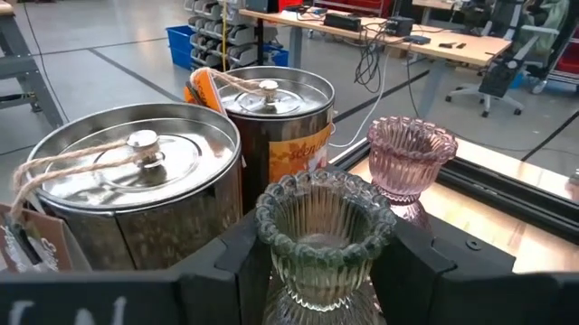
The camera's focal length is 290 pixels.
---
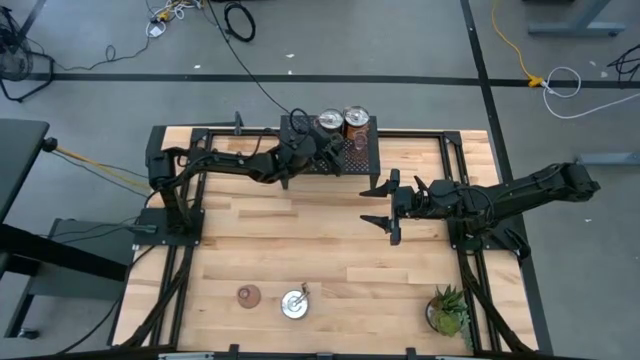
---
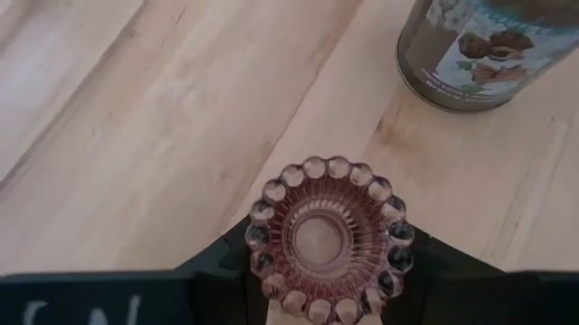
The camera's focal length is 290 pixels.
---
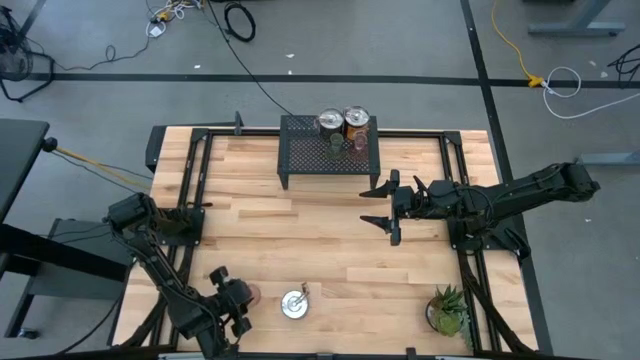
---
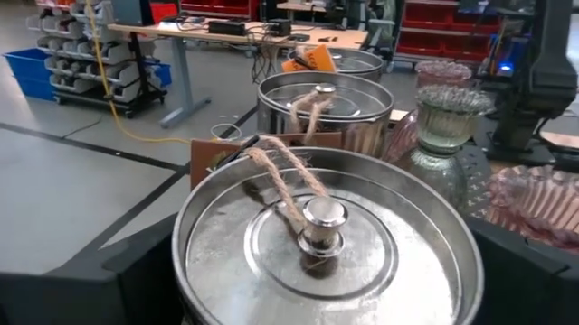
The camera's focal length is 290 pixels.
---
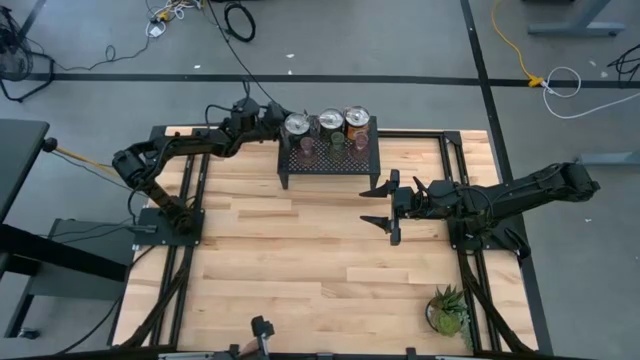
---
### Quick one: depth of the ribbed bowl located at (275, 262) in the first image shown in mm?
approx. 86 mm

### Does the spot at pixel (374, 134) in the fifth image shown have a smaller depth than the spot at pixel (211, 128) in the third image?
yes

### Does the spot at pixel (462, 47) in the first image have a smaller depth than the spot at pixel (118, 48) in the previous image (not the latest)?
yes

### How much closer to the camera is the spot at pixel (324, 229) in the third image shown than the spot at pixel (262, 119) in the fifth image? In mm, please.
74 mm

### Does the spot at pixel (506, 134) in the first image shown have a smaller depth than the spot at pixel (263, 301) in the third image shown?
no

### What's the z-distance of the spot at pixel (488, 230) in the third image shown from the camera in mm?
approx. 161 mm

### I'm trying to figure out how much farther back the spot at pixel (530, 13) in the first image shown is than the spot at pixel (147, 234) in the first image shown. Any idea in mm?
approx. 2387 mm

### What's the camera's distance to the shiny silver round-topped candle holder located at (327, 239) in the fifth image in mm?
approx. 80 mm

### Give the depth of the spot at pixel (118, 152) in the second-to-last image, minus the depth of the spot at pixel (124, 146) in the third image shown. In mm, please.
2004 mm

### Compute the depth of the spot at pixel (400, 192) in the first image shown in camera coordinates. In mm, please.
approx. 137 mm

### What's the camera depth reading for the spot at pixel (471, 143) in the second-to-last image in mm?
approx. 562 mm

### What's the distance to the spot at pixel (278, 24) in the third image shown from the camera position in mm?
approx. 195 mm

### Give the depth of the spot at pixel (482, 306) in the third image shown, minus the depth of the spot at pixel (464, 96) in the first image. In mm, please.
-3133 mm

